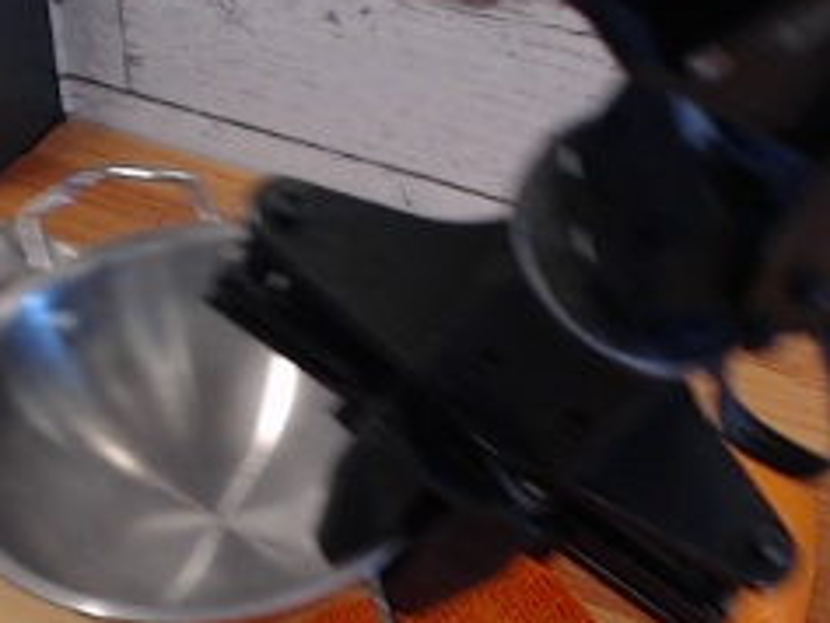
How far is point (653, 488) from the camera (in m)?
0.336
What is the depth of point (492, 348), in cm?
31.5
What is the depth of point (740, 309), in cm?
27.5
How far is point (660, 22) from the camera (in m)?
0.214
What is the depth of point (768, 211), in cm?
26.4
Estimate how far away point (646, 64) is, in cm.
20.9
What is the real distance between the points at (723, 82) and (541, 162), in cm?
8.3
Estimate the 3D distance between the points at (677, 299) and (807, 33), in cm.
7.7
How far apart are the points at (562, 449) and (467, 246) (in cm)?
3.9
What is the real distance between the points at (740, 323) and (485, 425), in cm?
6.2
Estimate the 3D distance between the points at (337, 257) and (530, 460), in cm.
4.4
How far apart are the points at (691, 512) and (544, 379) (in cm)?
3.8
